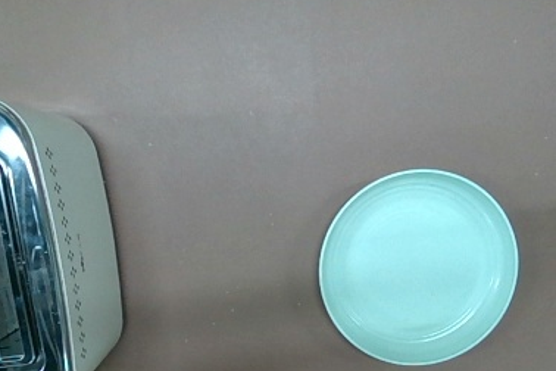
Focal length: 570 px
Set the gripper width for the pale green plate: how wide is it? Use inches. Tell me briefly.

The pale green plate: about 7.8 inches.

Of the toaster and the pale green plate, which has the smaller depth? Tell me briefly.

The toaster is nearer.

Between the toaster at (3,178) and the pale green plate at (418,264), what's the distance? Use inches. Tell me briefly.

It comes to 15.6 inches.

